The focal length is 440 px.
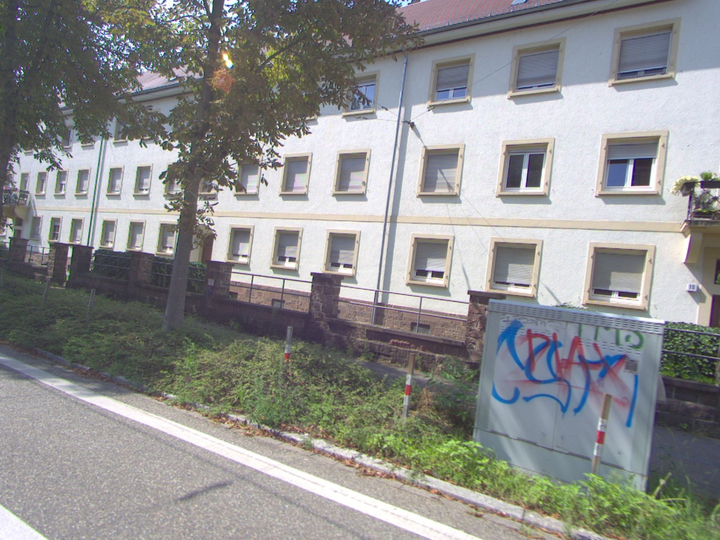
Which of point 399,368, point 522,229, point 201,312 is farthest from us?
point 522,229

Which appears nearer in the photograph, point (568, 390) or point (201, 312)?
point (568, 390)

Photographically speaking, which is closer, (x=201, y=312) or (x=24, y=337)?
(x=24, y=337)

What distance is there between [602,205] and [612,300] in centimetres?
257

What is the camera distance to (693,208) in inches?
460

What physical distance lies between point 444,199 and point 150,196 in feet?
53.8

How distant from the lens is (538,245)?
1354 centimetres

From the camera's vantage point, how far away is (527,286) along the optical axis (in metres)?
13.8

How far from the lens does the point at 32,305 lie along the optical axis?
24.5 feet

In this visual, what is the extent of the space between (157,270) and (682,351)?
48.1 ft

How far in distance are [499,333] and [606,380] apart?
944 mm

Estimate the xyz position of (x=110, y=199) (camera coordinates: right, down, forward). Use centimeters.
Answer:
(-1461, -397, 2544)

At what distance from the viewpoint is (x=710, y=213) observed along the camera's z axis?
10953 mm

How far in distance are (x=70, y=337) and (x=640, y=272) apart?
1329cm

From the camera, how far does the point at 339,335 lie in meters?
9.62

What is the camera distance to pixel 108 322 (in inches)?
279

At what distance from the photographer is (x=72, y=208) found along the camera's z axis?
2749 cm

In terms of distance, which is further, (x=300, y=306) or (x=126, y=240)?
(x=126, y=240)

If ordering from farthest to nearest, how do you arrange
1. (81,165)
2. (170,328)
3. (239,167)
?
(81,165), (239,167), (170,328)

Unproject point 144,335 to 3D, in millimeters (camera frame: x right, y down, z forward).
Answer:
(-3344, 970, 6715)

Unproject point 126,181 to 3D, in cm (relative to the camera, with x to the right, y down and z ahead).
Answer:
(-1329, -485, 2477)

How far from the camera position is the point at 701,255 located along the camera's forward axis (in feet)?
38.1

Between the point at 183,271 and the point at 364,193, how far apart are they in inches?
432
